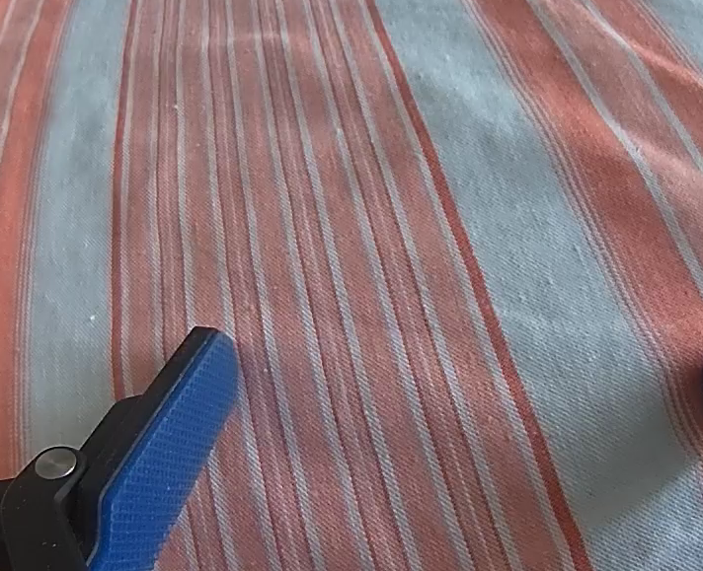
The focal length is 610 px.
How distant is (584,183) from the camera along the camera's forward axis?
0.127 meters

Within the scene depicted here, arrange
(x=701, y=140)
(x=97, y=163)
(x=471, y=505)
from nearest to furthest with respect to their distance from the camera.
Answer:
(x=471, y=505) < (x=701, y=140) < (x=97, y=163)

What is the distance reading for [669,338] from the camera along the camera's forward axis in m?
0.108

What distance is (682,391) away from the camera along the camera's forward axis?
0.103 metres

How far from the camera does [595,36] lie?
146 millimetres

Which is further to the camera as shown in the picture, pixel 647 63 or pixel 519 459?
pixel 647 63

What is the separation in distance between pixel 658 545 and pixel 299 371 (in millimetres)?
74

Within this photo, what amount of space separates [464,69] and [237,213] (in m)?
0.068

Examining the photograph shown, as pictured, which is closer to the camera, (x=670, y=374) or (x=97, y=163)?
(x=670, y=374)

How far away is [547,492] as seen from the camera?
0.101 metres

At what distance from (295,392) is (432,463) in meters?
0.029

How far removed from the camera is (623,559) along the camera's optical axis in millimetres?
92

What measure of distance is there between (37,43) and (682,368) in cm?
22.0

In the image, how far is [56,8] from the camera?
195mm

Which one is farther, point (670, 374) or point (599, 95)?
point (599, 95)

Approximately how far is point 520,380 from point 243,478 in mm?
56

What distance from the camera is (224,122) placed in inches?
5.99

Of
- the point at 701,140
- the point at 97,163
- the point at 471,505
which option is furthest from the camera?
the point at 97,163

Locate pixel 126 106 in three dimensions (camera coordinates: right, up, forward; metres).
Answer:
(-0.066, 0.048, 0.162)

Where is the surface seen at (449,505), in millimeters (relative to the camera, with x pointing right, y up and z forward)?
(16, -40, 103)

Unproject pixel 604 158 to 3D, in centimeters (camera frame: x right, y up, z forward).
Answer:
(5.8, 2.8, 12.9)

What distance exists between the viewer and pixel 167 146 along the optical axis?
15.2cm
